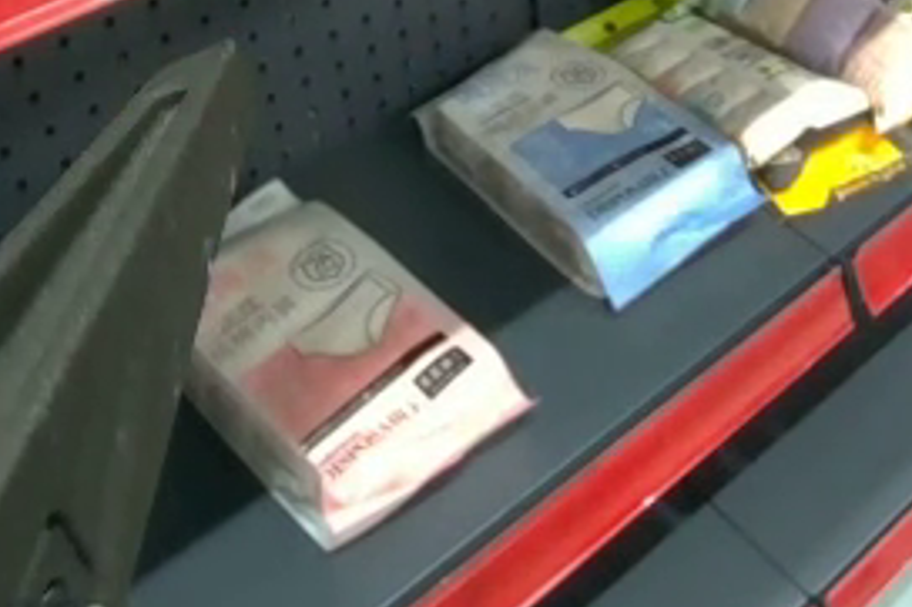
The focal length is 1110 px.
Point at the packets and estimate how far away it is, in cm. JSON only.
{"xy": [330, 373], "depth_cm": 58.0}
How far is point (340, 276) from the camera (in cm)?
62.8
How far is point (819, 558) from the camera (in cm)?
94.1
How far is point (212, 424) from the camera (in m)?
0.608
